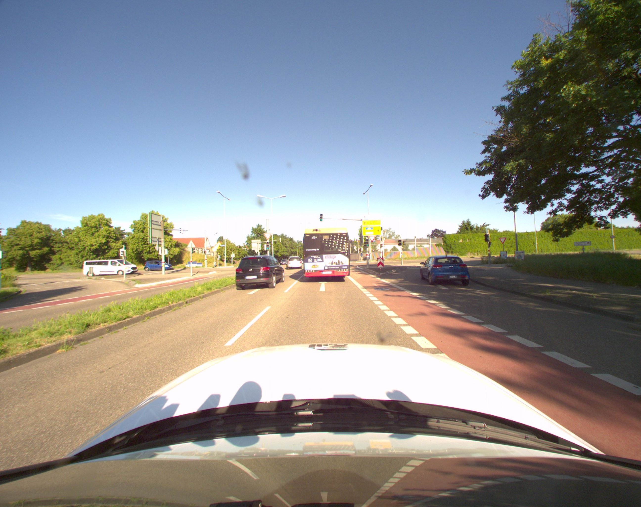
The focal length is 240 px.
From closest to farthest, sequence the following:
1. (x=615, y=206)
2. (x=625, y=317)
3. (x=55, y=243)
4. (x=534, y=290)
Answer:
1. (x=625, y=317)
2. (x=534, y=290)
3. (x=615, y=206)
4. (x=55, y=243)

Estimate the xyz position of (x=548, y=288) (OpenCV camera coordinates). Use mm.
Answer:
(8344, 1317, 8940)

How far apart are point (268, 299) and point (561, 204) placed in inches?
609

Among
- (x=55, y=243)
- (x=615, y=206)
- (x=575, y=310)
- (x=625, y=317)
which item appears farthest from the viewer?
(x=55, y=243)

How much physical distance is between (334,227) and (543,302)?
29.0ft

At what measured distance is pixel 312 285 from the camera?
12.1m

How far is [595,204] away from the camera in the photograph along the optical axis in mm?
11157

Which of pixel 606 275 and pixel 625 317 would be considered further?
pixel 606 275

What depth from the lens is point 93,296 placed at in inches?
493

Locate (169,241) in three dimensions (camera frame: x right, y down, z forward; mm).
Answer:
(-34836, -2256, 53826)

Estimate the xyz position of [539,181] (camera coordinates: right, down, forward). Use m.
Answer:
(9.97, -3.24, 11.14)

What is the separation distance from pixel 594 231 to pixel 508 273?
78.6 meters

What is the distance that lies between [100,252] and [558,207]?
232 feet

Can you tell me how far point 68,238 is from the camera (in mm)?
48260

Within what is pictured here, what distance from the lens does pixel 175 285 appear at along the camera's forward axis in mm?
16441

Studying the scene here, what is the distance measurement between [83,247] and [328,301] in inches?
2508

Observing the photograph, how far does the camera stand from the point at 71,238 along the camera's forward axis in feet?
159

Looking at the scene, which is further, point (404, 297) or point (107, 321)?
point (404, 297)

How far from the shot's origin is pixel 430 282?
12.2 m

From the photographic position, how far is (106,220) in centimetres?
5321

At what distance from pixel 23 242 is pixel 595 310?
257ft

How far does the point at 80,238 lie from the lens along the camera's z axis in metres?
49.3

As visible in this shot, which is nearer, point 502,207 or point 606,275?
point 606,275
